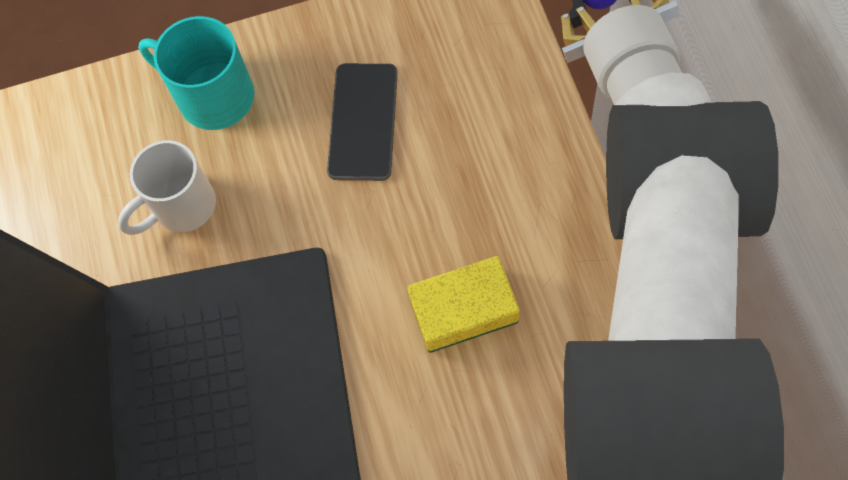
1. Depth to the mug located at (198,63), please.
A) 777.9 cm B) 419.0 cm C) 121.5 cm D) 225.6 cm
C)
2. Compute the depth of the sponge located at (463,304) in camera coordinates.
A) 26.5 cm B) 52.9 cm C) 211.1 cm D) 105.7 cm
D)
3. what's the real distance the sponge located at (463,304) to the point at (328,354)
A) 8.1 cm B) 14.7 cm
B)
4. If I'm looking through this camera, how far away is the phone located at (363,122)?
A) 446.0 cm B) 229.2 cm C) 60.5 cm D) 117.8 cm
D)
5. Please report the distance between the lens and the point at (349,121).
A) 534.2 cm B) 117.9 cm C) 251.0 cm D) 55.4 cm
B)
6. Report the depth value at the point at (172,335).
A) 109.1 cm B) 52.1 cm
A)
